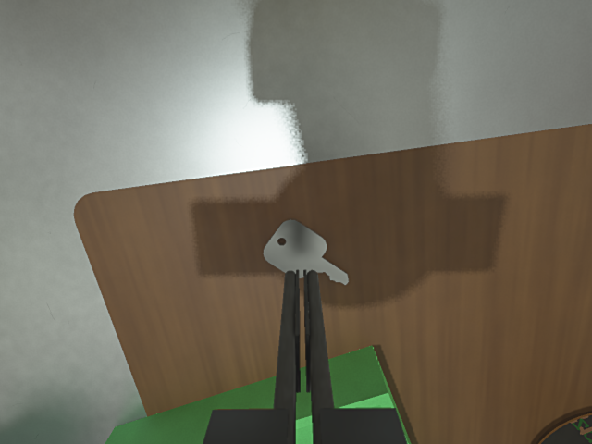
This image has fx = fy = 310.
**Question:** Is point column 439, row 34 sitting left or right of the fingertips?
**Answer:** Right

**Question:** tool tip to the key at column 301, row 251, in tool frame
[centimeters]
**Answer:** Left by 0.0 cm / up by 0.3 cm / forward by 3.1 cm

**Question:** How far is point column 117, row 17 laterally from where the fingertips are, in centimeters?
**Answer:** Left by 7.0 cm

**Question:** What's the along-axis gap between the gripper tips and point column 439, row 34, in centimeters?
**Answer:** Approximately 3.6 cm

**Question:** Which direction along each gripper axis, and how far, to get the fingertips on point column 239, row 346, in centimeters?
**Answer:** Left by 3.2 cm / down by 5.3 cm / forward by 3.2 cm

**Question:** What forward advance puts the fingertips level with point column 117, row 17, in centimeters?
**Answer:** Approximately 3.6 cm

